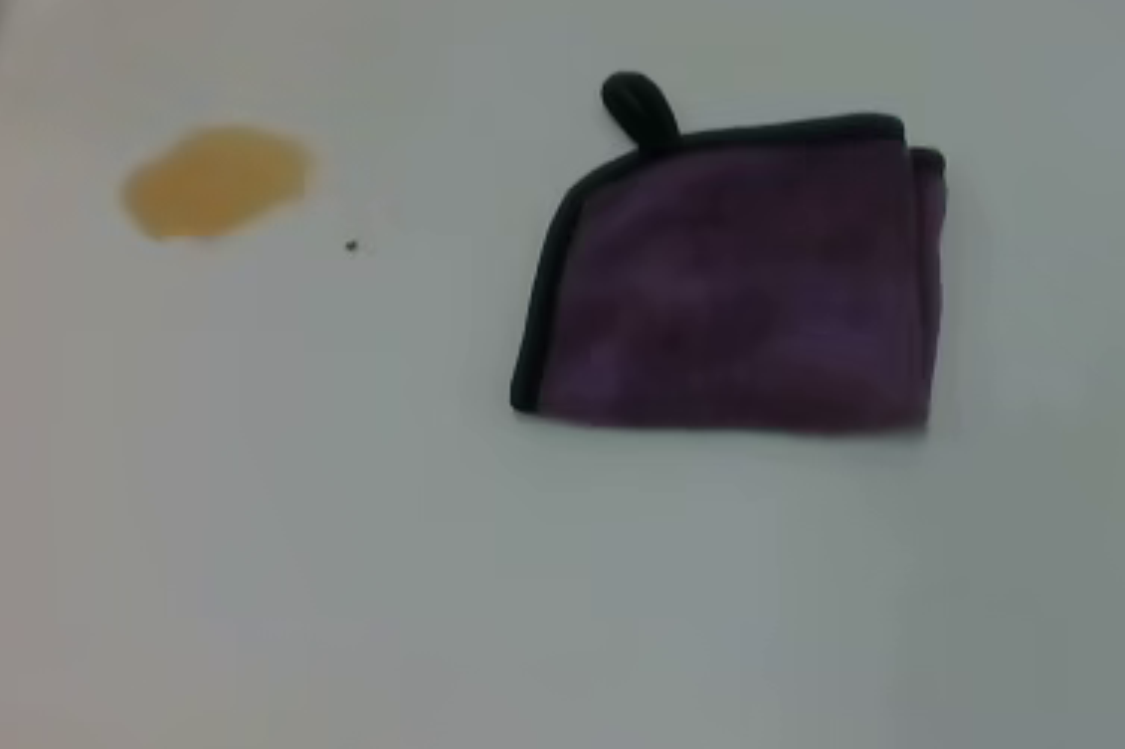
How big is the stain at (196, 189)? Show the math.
Physical size ~ 5.9 cm
Edge pixels: (136, 220), (296, 140)
Size in the image = sqrt((296 - 136)**2 + (220 - 140)**2) = 179 px
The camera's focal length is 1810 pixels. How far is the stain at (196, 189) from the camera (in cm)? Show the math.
Depth = focal length * physical size / size in the image = 1810 * 5.9 / 179 = 59.7 cm
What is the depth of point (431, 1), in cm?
66.1
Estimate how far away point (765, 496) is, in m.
0.551
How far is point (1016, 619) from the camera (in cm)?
53.0
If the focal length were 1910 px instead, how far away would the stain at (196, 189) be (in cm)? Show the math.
Depth = focal length * physical size / size in the image = 1910 * 5.9 / 179 = 63.0 cm
